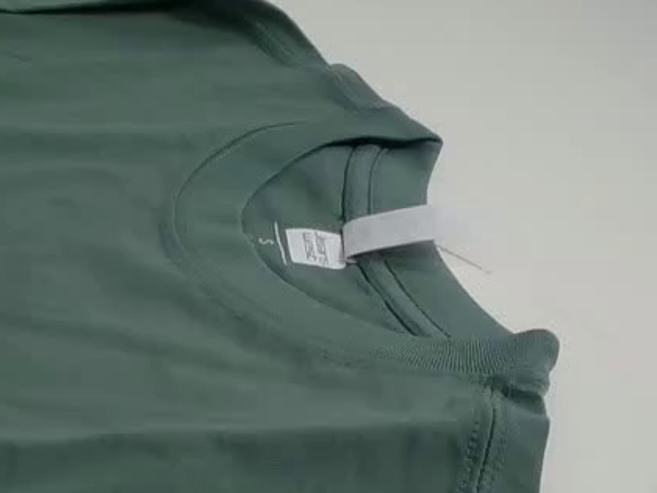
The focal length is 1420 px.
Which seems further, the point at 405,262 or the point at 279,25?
the point at 279,25

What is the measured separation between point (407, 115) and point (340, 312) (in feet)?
0.575

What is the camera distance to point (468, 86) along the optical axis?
2.296ft

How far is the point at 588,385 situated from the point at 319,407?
95 millimetres

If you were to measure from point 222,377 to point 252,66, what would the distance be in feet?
0.866

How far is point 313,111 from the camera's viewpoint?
2.102 feet

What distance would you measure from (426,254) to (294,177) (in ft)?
0.230

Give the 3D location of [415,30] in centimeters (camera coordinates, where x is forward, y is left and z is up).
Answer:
(75.7, -4.3, 10.9)

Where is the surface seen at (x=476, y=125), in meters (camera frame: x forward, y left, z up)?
(0.660, -0.064, 0.053)

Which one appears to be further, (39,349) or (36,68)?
(36,68)

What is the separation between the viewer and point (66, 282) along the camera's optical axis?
479 millimetres

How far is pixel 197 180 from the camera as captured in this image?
1.845 feet

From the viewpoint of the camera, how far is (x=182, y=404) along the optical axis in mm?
423

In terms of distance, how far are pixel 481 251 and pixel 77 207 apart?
154mm

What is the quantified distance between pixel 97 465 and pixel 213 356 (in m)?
0.073

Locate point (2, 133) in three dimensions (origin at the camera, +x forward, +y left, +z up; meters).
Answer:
(0.566, 0.130, 0.046)

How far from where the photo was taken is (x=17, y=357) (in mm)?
432

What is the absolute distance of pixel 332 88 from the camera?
0.667m

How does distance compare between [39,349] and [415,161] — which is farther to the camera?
[415,161]

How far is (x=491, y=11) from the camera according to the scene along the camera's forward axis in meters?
0.796

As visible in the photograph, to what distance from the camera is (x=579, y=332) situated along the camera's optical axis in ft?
1.665
